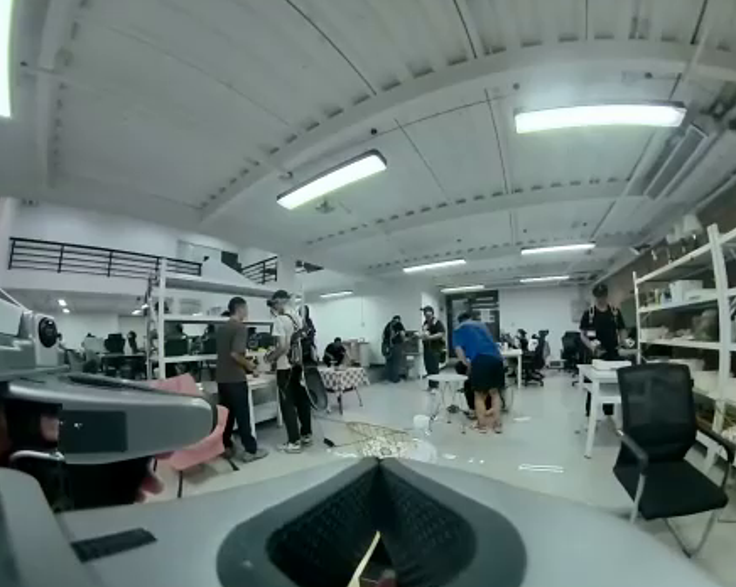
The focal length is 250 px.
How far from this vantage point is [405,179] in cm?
290.1

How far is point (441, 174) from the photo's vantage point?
275.9 cm

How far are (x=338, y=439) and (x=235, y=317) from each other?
1741 millimetres

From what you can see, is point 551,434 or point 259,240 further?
point 259,240

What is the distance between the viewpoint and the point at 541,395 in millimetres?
3829

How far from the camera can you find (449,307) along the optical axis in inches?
221.93

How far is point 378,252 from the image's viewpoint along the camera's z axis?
514.4cm

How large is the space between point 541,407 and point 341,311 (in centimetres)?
426.4

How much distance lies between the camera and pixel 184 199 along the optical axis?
115.85 inches

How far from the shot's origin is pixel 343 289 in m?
5.50

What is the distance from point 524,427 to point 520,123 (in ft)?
10.37

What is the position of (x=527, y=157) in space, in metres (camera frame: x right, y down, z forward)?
(1.614, -1.463, 2.282)

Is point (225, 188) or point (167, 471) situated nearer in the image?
point (167, 471)

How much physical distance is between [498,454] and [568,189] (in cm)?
317.1

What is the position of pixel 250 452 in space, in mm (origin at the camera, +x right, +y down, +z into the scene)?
(-1204, 1557, 2118)

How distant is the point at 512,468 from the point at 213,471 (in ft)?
8.97

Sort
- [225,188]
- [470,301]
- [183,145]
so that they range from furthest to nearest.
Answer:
[470,301]
[225,188]
[183,145]

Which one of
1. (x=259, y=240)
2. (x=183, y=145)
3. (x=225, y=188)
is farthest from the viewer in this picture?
(x=259, y=240)

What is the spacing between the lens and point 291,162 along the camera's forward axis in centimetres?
223.8

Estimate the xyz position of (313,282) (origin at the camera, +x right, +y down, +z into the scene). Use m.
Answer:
(-1.218, -0.258, 5.656)

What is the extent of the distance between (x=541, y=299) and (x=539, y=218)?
2.18 meters

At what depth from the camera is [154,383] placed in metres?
1.92
